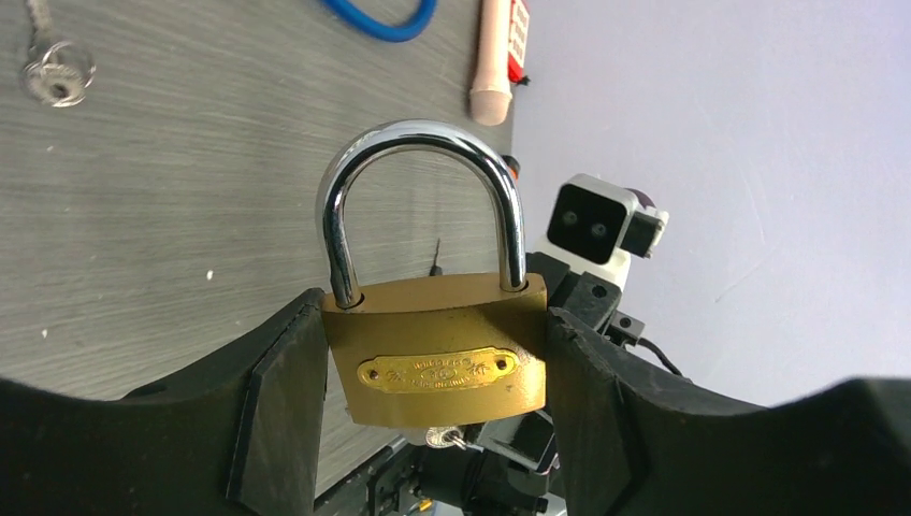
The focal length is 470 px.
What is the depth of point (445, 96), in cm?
50.6
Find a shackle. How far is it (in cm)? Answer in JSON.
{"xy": [409, 134], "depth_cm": 11.4}
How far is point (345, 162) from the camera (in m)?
0.116
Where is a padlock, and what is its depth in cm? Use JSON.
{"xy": [434, 338], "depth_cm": 12.9}
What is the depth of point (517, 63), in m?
0.607
